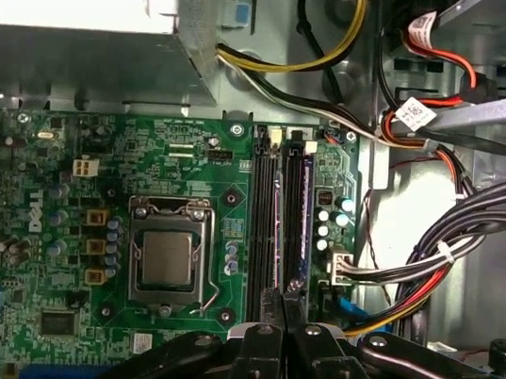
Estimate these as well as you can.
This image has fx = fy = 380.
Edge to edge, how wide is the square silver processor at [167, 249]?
around 2.9 cm
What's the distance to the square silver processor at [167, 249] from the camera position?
around 22.9 cm
